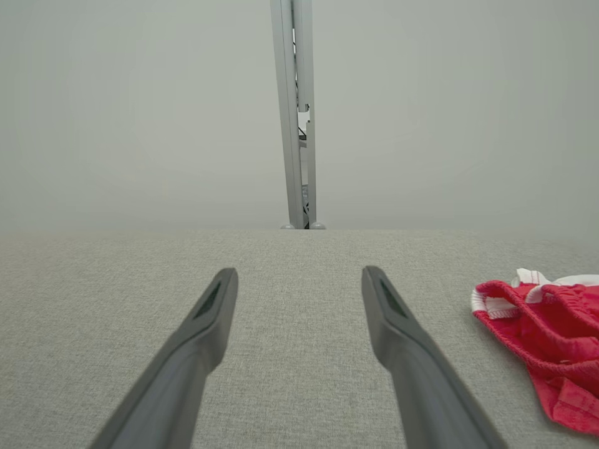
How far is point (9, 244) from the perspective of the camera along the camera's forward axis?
0.46 m

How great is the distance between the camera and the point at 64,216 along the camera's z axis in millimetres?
774

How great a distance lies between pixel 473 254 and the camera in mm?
359

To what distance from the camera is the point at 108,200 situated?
747 millimetres

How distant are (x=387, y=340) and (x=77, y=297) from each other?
335 mm

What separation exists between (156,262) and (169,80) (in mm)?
442

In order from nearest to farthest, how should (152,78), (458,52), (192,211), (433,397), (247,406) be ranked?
(433,397) < (247,406) < (458,52) < (152,78) < (192,211)

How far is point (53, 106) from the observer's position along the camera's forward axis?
26.22 inches

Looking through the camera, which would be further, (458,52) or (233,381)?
(458,52)

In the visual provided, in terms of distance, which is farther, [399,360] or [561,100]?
[561,100]

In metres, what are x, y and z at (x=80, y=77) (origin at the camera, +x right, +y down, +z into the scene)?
(-0.456, -0.306, 0.641)

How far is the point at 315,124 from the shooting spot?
2.147 feet

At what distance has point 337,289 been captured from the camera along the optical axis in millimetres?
299

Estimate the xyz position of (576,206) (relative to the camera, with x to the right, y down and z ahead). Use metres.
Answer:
(0.583, -0.038, 0.639)

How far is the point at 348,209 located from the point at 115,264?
1.642 ft

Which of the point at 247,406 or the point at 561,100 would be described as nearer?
the point at 247,406

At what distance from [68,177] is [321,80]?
2.069ft

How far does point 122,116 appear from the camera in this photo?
66.7 centimetres

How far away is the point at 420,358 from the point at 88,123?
32.41 inches

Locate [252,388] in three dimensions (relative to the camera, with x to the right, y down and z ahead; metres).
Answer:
(-0.033, 0.114, 0.203)

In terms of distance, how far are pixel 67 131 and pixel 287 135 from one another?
0.50 meters

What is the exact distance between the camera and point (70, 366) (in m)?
0.22

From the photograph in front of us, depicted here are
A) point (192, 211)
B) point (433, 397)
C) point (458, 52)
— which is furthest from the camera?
point (192, 211)
